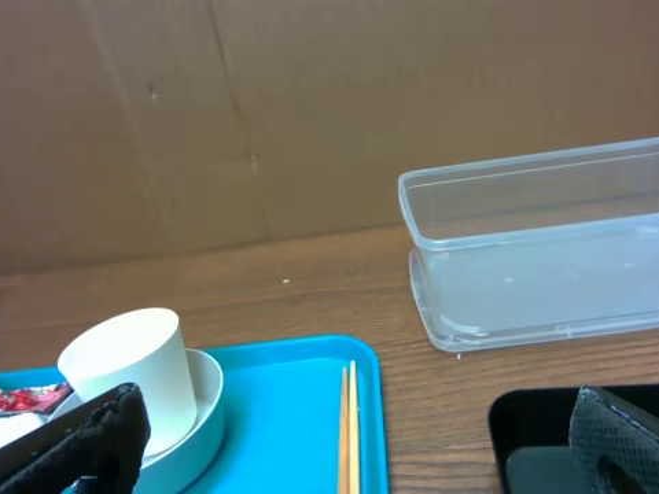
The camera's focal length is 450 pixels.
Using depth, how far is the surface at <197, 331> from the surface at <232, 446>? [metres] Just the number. 0.176
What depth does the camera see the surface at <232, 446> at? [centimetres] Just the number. 32.5
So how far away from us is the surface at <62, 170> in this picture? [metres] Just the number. 0.629
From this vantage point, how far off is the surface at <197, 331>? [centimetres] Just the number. 47.7
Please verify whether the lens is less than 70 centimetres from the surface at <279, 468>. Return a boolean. True
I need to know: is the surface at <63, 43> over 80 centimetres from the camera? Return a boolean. False
